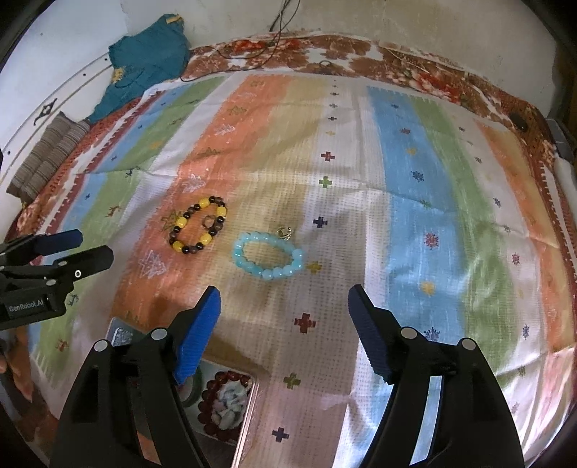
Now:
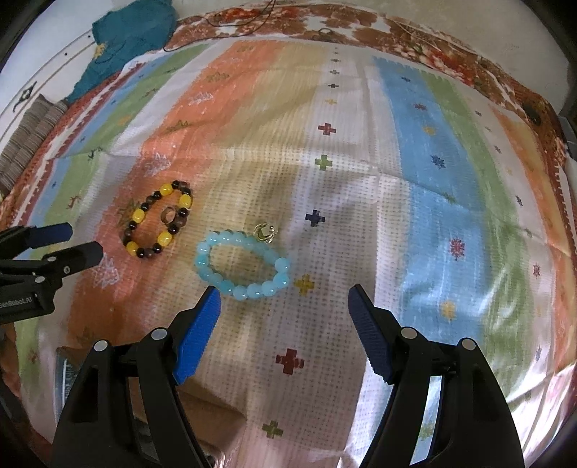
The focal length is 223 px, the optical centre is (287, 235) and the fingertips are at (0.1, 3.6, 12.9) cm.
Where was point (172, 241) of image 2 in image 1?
[212, 241]
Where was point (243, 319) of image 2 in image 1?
[269, 293]
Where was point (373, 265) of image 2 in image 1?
[363, 253]
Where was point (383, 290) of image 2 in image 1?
[372, 270]
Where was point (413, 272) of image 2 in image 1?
[395, 258]
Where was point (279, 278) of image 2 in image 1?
[295, 263]
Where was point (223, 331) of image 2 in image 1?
[254, 303]
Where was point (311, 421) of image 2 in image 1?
[322, 370]
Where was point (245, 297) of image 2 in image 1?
[271, 278]
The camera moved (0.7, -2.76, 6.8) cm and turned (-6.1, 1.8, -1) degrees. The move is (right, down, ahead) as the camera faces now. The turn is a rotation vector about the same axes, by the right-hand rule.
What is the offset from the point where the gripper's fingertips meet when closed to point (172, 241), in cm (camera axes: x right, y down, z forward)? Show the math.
Match in image 1: (212, 241)
Lens distortion: too large to triangulate
Estimated depth ≈ 18.1 cm
Right of the camera ≈ -10.3 cm
Down from the camera ≈ 0.5 cm
From the fingertips = (right, down, depth) − fingertips = (-10.3, 0.5, 18.1) − (0.1, 3.6, 12.9) = (-10.4, -3.1, 5.2) cm
Between the fingers? no
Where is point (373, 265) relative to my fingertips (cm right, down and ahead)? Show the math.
Match in image 1: (363, 253)
Lens distortion: small
Without the rotation = (363, 253) rotated by (6.1, -1.8, 1) degrees = (355, 230)
Shift in y = 230 − 265 = -35 px
Pixels from centre = 230 − 235 = -5 px
Depth = (focal length × move down − pixels from centre × move ahead) / shift = (223 × (-2.76) − (-5) × 6.8) / (-35) = (-615.48 − (-34)) / (-35) = -581.48 / (-35) = 16.6 cm
Right of the camera ≈ 6.8 cm
Down from the camera ≈ 2.4 cm
From the fingertips = (right, down, depth) − fingertips = (6.8, 2.4, 16.6) − (0.1, 3.6, 12.9) = (6.7, -1.2, 3.7) cm
Between the fingers? no
